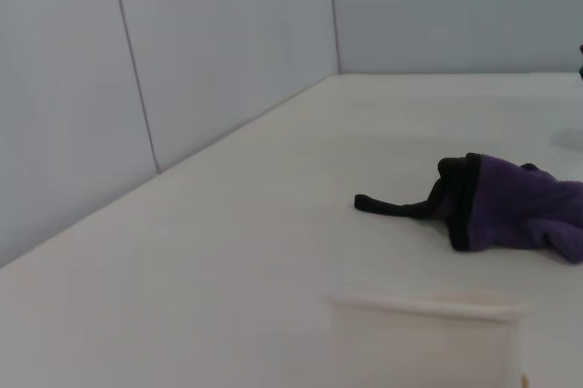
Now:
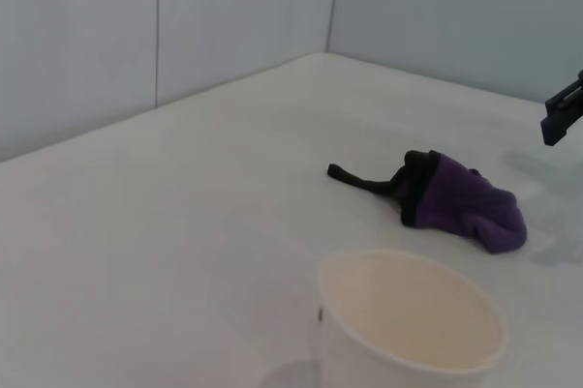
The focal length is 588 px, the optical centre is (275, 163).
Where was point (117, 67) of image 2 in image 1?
[102, 140]
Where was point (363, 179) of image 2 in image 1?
[398, 204]
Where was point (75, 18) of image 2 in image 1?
[38, 99]
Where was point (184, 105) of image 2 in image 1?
[188, 165]
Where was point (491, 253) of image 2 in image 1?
[572, 263]
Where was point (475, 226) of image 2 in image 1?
[544, 234]
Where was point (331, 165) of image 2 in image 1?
[358, 196]
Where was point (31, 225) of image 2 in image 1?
[9, 346]
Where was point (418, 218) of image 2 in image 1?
[472, 238]
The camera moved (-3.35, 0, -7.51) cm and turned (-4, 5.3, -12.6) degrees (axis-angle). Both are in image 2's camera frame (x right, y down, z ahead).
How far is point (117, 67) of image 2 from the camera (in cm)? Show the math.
Same point in image 1: (102, 140)
Lens distortion: small
Corrected for the turn = (102, 140) rotated by (4, -5.3, 12.6) degrees = (54, 53)
Disparity in x = 54 - 117 = -63 px
Pixels from centre = 54 - 275 = -221 px
Depth = (focal length × move right - pixels from centre × move ahead) / disparity = (588 × (-3.35) - (-221) × (-7.51)) / (-63) = (-1969.8 - 1659.71) / (-63) = -3629.51 / (-63) = 57.6 cm
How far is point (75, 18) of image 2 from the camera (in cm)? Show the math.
Same point in image 1: (38, 99)
Lens distortion: small
Corrected for the turn = (38, 99) rotated by (4, -5.3, 12.6) degrees = (-5, -6)
Disparity in x = -5 - 75 = -80 px
Pixels from centre = -5 - 275 = -280 px
Depth = (focal length × move right - pixels from centre × move ahead) / disparity = (588 × (-3.35) - (-280) × (-7.51)) / (-80) = (-1969.8 - 2102.8) / (-80) = -4072.6 / (-80) = 50.9 cm
